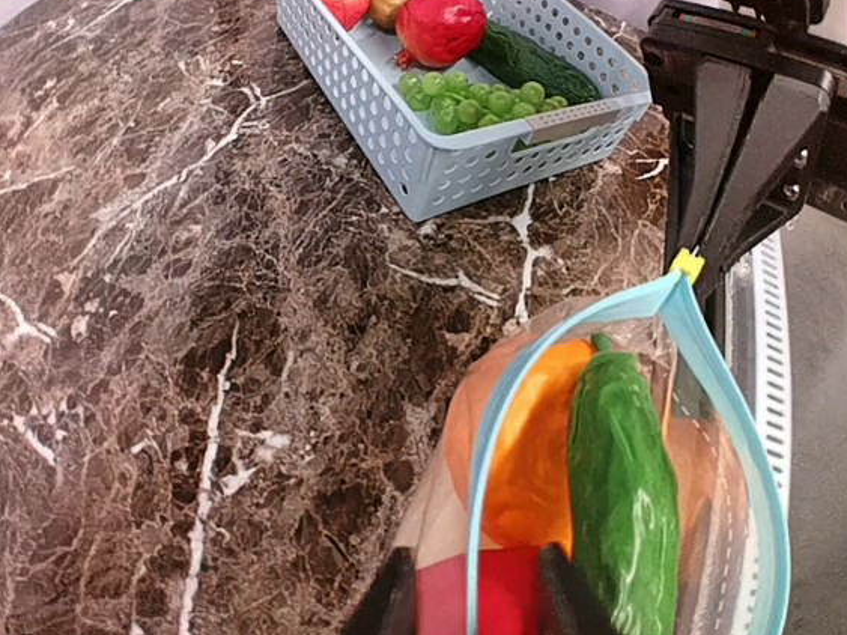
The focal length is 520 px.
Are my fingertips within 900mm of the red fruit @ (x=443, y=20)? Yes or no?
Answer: yes
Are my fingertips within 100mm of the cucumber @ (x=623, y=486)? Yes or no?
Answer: yes
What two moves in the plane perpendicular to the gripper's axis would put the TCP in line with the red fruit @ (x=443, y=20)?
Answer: 22mm left, 133mm up
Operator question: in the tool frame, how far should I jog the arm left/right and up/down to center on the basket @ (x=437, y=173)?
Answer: 20mm left, 33mm up
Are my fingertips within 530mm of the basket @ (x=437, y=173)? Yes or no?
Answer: yes
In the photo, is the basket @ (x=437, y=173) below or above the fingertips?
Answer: above
